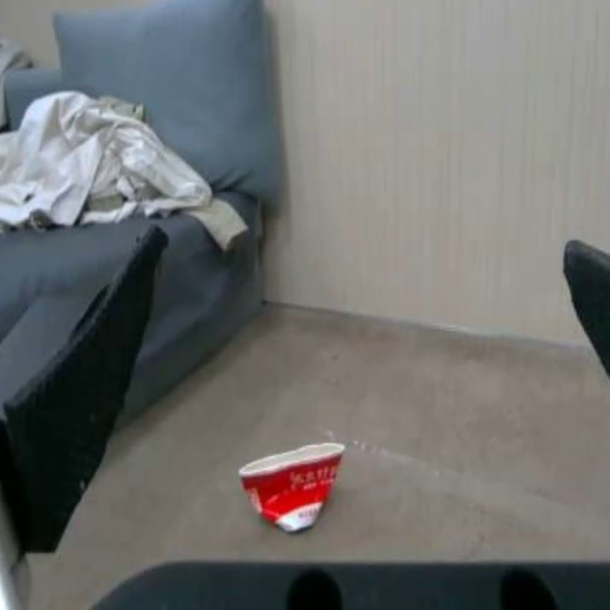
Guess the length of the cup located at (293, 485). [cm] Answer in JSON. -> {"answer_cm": 13.0}
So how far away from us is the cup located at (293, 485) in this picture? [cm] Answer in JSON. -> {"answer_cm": 69.9}
